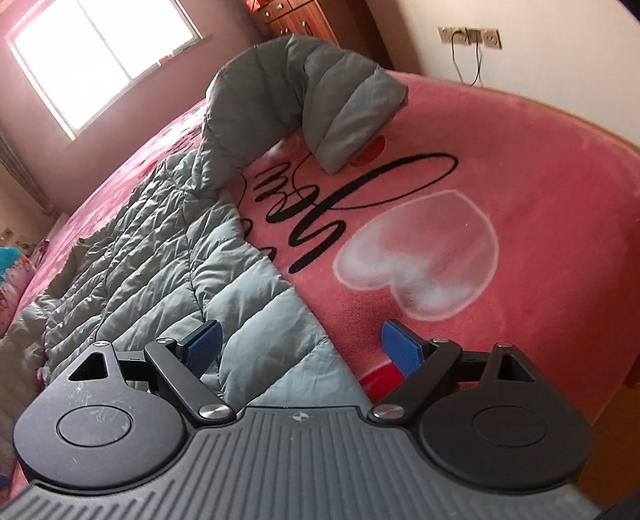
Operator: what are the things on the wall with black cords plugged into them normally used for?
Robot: supplying electricity to devices
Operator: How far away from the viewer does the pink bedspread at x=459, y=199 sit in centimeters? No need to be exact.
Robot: 19
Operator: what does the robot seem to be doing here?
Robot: it seems to be handling or folding a grey quilted item on a bed.
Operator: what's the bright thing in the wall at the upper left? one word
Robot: window
